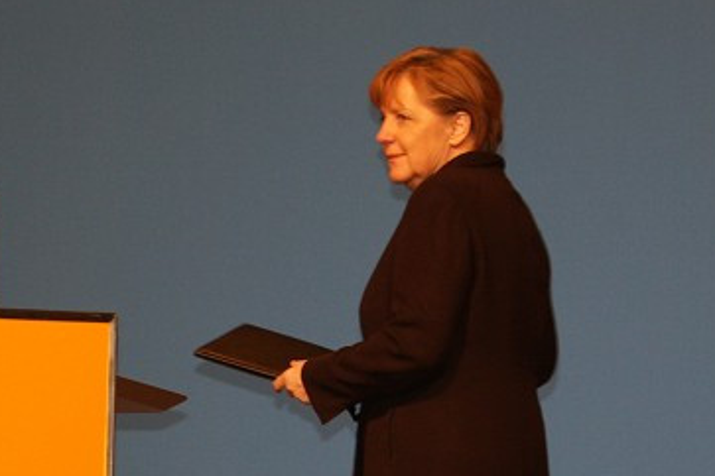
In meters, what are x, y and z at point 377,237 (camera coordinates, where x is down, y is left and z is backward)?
(0.00, -0.05, -9.73)

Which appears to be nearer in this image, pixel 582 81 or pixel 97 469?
pixel 97 469

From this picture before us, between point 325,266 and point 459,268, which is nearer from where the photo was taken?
point 459,268

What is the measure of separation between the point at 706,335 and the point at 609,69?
67 cm

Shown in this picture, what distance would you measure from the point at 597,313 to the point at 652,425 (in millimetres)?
296

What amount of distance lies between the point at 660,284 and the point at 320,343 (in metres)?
0.84

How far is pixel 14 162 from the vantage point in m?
9.92

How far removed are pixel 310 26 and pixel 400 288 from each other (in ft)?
9.43

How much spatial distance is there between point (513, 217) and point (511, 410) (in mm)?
345

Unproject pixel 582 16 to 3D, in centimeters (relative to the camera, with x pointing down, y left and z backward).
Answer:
(-52, -53, -966)

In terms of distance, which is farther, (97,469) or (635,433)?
(635,433)

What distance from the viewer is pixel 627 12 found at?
965cm

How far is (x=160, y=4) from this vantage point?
992 centimetres

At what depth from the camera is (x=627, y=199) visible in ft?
31.5

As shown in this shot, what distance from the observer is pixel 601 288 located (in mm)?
9588

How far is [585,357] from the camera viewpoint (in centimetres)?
958

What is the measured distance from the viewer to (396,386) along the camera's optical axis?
22.9ft

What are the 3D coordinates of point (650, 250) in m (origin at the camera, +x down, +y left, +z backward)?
(0.03, -0.68, -9.56)

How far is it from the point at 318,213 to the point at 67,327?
320cm

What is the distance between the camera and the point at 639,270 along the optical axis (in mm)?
9561

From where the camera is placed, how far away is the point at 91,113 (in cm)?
991
